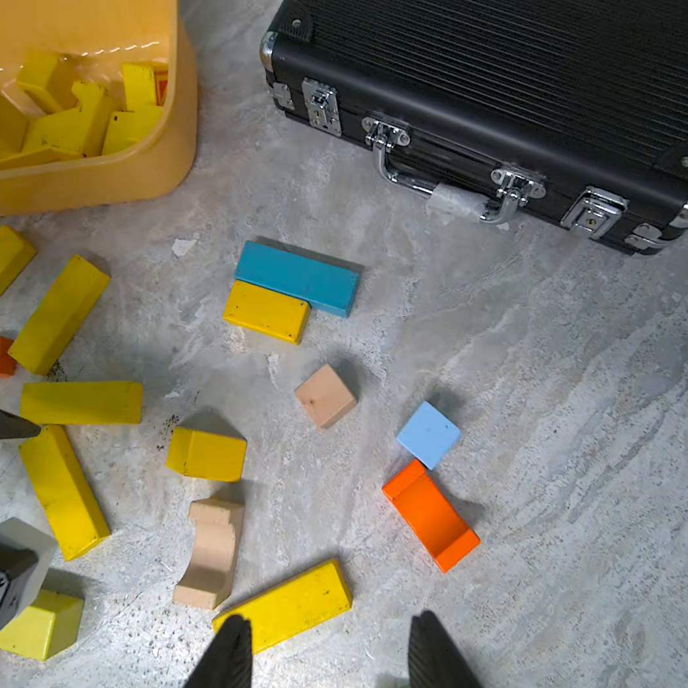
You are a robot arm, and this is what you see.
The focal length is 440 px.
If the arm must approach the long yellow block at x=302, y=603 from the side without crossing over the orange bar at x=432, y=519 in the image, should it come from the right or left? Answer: Left
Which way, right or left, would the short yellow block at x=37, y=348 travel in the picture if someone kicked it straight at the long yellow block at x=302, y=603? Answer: Right
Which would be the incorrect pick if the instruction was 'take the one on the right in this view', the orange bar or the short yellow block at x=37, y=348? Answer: The short yellow block
